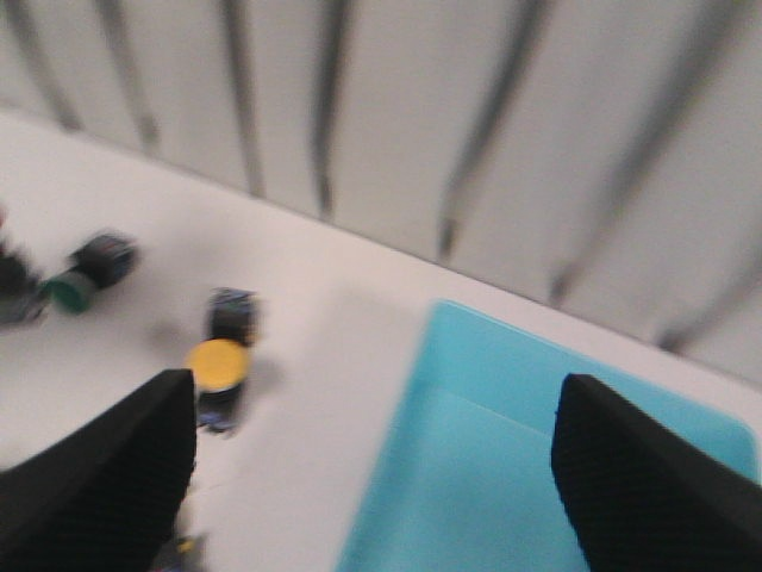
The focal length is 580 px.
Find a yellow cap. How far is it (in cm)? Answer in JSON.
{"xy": [218, 362], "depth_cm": 40.3}
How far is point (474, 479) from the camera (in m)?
0.46
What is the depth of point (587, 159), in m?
0.46
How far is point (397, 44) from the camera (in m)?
0.43
